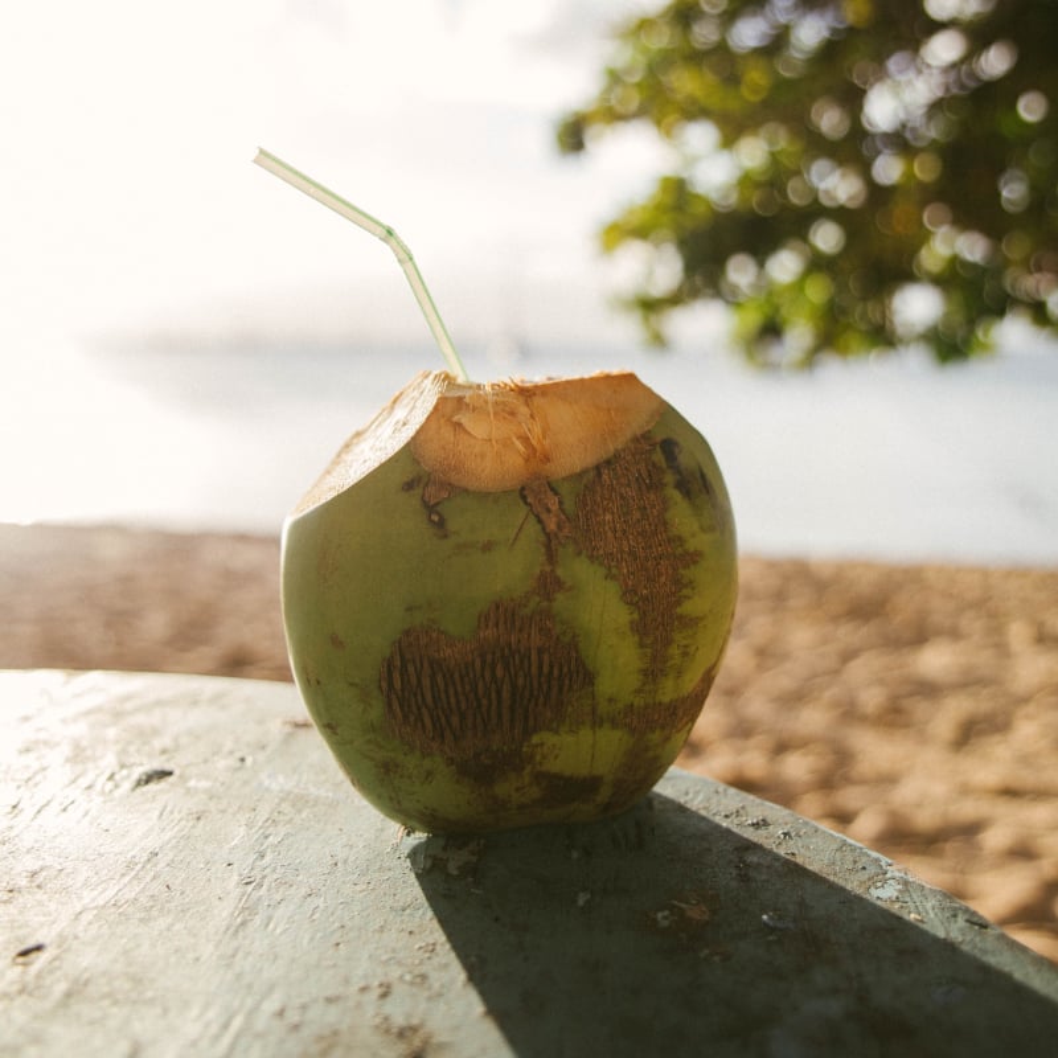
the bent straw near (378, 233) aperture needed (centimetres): 0.5
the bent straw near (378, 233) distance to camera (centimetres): 58.7
